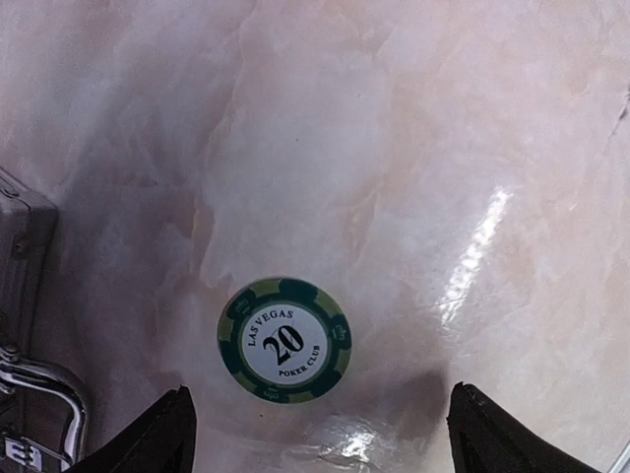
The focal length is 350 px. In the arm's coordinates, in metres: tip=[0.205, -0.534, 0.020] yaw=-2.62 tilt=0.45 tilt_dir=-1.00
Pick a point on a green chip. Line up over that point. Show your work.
Green chip: at (285, 342)
Spot straight below the gripper: (320, 397)
Gap right in the image ≈ -0.010 m
Gap up in the image ≈ 0.020 m
Image right, in the arm's axes = (cos(yaw), sin(yaw)) = (cos(-2.62), sin(-2.62)) = (-0.867, -0.498)
Image up, in the arm's axes = (-sin(yaw), cos(yaw)) = (0.498, -0.867)
Move = gap right × image right + gap up × image up = -0.010 × (-0.867, -0.498) + 0.020 × (0.498, -0.867) = (0.019, -0.012) m
Target = tip + move = (0.205, -0.534) + (0.019, -0.012) = (0.224, -0.546) m
Length of the move = √(0.019² + (-0.012)²) = 0.022 m
Lined up already (within 0.02 m)? 0.022 ≥ 0.02, so no
